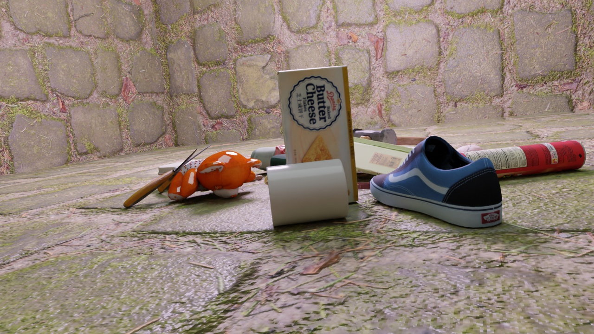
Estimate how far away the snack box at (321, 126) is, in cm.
65.1
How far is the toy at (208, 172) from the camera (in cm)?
83.3
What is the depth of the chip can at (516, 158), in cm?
71.2
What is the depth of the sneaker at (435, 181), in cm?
56.3
